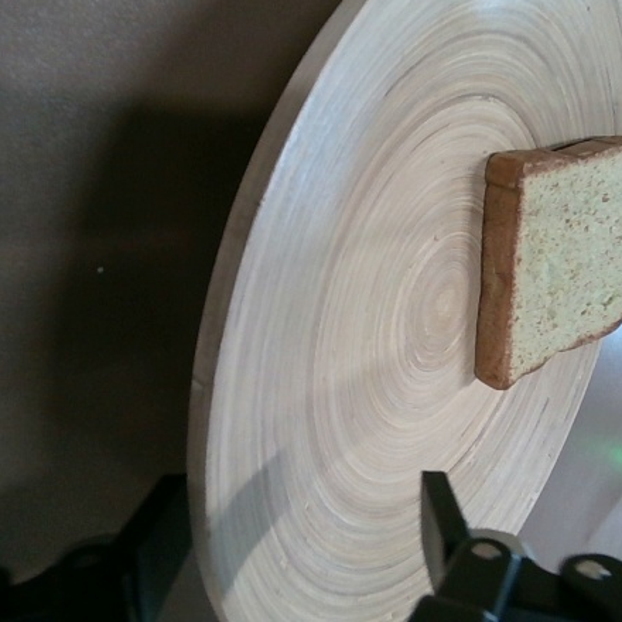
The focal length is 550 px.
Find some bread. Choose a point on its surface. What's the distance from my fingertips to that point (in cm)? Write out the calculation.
Where the fingertips would meet: at (306, 496), depth ~ 16.4 cm
Bread: at (583, 212), depth ~ 26.1 cm
Ahead = object depth - fingertip depth = 26.1 - 16.4 = 9.7 cm
Right of the fingertips ~ 12.6 cm
Down from the fingertips ~ -9.9 cm
Distance = sqrt(ahead**2 + right**2 + down**2) = sqrt(9.7**2 + 12.6**2 + (-9.9)**2) = 18.7 cm
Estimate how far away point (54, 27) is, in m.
0.116
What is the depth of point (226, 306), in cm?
11.5
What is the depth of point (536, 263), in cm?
25.4
